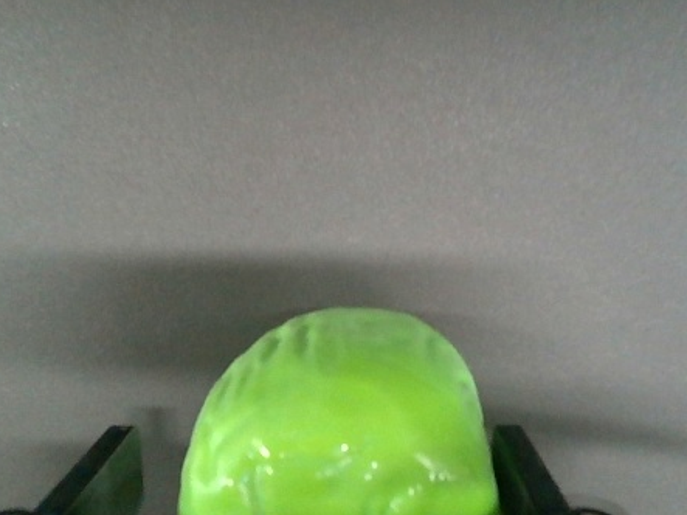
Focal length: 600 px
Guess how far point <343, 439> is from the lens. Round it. 10 cm
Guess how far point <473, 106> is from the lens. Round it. 15 cm
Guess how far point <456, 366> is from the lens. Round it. 12 cm
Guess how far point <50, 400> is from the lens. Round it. 16 cm
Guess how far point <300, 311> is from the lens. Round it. 15 cm
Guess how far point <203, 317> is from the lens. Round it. 16 cm
